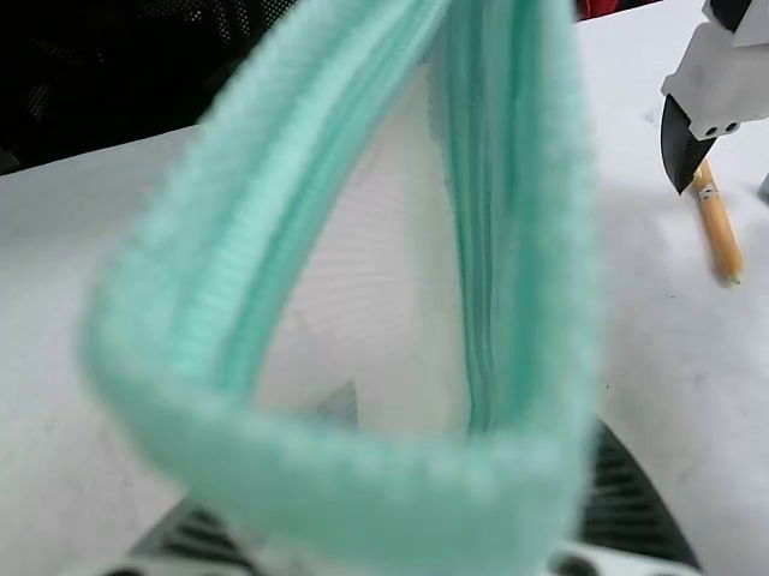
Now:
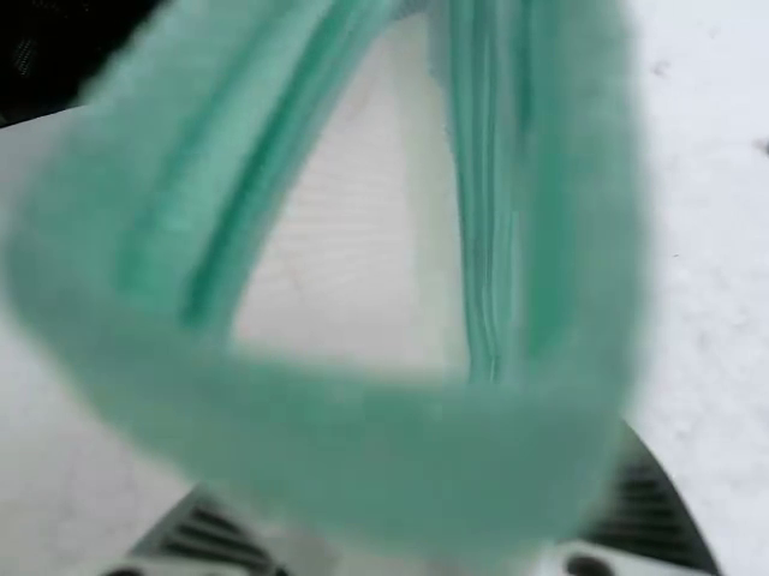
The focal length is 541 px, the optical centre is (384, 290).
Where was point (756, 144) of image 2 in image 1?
[747, 189]
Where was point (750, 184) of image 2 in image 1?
[742, 228]
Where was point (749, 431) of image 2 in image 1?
[749, 473]
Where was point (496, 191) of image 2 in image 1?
[495, 236]
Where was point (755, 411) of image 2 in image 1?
[755, 452]
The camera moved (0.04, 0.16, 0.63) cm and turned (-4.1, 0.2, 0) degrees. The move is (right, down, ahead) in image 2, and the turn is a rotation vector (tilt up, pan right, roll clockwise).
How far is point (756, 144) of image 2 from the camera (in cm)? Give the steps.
Same point in image 1: (747, 189)
Lens distortion: small
With the camera's turn undone = (747, 189) rotated by (4.1, -0.2, 0) degrees = (750, 149)
Disparity in x = 750 - 756 = -6 px, too small to triangulate
Depth ≈ 35.2 cm
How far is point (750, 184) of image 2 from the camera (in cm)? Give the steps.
Same point in image 1: (742, 228)
Lens distortion: small
With the camera's turn undone = (742, 228) rotated by (4.1, -0.2, 0) degrees = (743, 189)
Disparity in x = 743 - 750 = -7 px, too small to triangulate
Depth ≈ 33.2 cm
